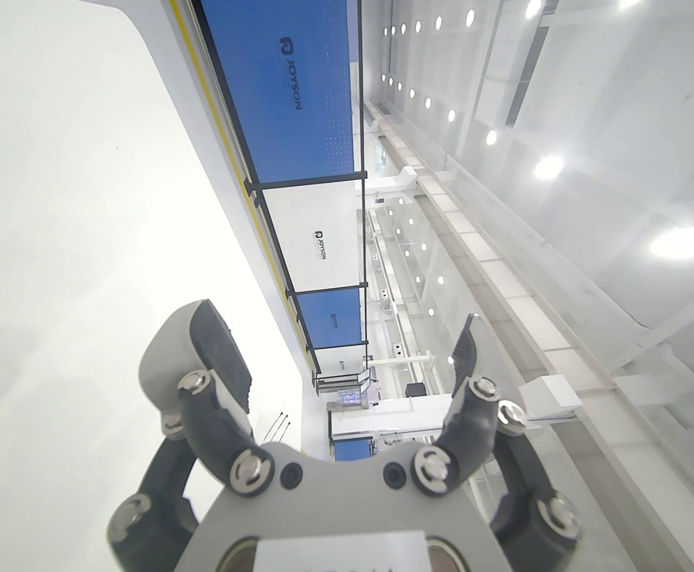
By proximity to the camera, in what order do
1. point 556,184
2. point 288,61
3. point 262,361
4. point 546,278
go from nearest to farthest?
1. point 262,361
2. point 288,61
3. point 556,184
4. point 546,278

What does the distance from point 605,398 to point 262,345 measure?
3.857 metres

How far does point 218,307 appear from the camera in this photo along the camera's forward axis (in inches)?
15.43

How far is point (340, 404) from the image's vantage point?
15.282 feet

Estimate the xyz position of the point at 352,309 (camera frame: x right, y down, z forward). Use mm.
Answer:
(104, 81, 3060)

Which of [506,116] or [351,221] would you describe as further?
[506,116]

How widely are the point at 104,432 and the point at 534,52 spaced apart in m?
5.154

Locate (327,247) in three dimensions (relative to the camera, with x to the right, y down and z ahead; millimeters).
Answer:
(-161, -548, 2421)

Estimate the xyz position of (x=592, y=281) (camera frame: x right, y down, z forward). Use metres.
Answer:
(2.876, -0.249, 2.769)

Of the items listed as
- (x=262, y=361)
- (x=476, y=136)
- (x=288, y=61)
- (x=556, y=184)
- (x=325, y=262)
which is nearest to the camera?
(x=262, y=361)

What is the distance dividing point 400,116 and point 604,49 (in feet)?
17.445

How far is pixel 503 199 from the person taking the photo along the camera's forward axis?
386.9 cm

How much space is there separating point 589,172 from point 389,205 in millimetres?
4646

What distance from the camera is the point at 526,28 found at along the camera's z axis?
2974 mm

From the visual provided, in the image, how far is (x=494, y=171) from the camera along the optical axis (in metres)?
3.966

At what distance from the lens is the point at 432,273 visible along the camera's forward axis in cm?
569.2

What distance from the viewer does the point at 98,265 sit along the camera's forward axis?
0.206 meters

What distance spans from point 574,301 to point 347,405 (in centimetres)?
382.6

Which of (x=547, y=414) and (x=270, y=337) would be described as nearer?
(x=270, y=337)

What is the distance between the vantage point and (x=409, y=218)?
20.791 feet

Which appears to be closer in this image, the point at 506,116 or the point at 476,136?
the point at 506,116

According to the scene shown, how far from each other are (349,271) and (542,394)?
2.741 meters

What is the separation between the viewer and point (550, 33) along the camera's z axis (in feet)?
9.044
